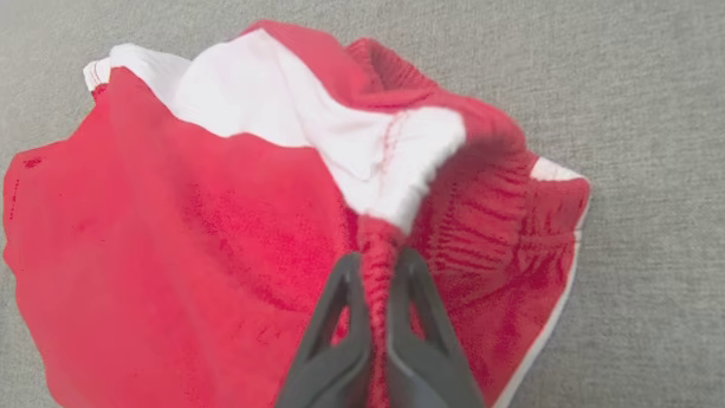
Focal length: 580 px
- Give me the range from the camera to point (674, 279). Use centimetres.
- 13.9 cm.
- Could you tell me how far apart point (306, 117) and point (576, 97) really are? Use centimetres.
- 8.1 cm.
- please estimate depth for point (147, 285)
Use centimetres.
- 16.5 cm.
- Between point (576, 97) and point (306, 117), which is at greater depth?
- Point (576, 97).
- distance from camera to point (541, 260)? Use centimetres.
- 14.3 cm.
